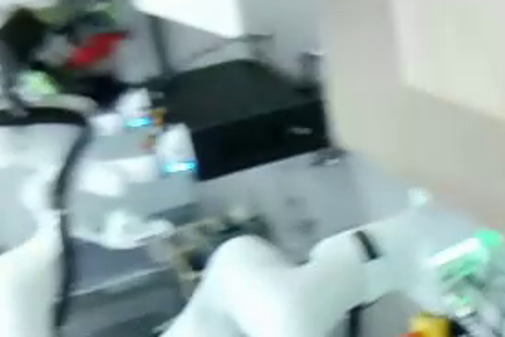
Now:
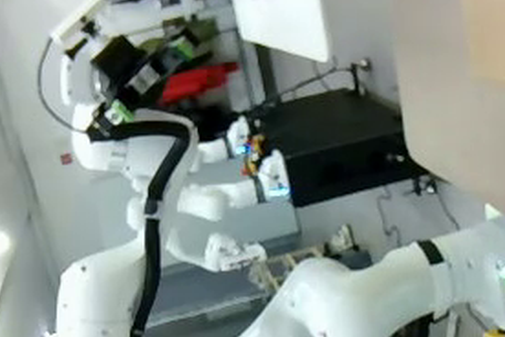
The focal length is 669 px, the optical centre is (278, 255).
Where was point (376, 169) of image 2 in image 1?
[278, 142]
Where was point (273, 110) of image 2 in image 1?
[172, 82]
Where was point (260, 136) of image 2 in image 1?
[163, 109]
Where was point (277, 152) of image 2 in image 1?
[181, 126]
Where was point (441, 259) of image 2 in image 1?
[377, 253]
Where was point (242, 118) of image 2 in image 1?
[140, 89]
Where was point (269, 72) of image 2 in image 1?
[163, 42]
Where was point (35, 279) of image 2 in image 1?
out of view
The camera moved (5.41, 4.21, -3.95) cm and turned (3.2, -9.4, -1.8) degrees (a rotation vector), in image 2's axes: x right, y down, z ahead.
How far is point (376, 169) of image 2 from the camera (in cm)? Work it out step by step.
In image 1: (278, 142)
Lens distortion: small
Corrected for the turn = (278, 142) rotated by (-3.2, 9.4, 1.8) degrees = (391, 181)
Parallax in x = 391 - 376 = 15 px
Pixels from centre = 391 - 278 = 113 px
Depth = (focal length * move right - pixels from centre * move ahead) / parallax = (669 * 5.41 - 113 * (-3.95)) / 15 = (3619.29 - (-446.35)) / 15 = 4065.64 / 15 = 271.0 cm
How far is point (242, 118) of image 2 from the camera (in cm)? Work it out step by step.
In image 1: (140, 89)
Lens distortion: too large to triangulate
Estimated depth ≈ 323.6 cm
